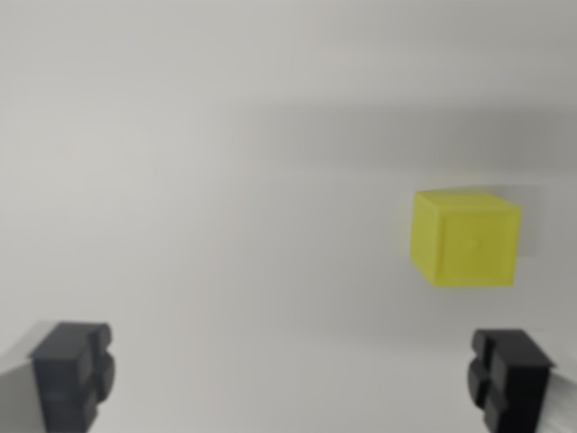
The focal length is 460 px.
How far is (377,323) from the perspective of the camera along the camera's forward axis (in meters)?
0.366

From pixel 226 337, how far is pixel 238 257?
68 millimetres

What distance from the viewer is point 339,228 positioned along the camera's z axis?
349 mm

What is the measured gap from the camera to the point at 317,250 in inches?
13.89

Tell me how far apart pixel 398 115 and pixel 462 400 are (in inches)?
9.43

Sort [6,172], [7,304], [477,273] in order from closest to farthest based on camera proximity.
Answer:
1. [477,273]
2. [6,172]
3. [7,304]

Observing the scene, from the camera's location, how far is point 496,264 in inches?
11.94

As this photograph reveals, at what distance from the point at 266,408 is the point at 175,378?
79mm

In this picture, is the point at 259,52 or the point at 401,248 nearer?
the point at 259,52

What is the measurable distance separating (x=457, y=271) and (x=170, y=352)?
0.757 ft

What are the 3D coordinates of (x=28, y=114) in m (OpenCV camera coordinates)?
(-0.191, -0.074, 0.329)

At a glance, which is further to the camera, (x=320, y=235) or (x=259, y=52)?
(x=320, y=235)

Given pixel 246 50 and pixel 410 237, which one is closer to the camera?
pixel 246 50

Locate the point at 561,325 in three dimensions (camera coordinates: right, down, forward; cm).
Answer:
(21.2, 8.6, 36.7)

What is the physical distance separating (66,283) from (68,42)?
17.8cm

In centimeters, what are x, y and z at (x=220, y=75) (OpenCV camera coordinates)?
(-5.3, -10.1, 32.4)

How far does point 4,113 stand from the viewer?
32.9 centimetres

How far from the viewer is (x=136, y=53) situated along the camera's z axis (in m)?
0.320

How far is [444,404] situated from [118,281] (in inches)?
11.15

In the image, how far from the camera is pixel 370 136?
0.334 meters

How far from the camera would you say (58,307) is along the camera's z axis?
1.187ft

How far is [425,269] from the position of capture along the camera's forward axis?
32.0 cm

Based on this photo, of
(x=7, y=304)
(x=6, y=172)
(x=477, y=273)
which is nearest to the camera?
(x=477, y=273)
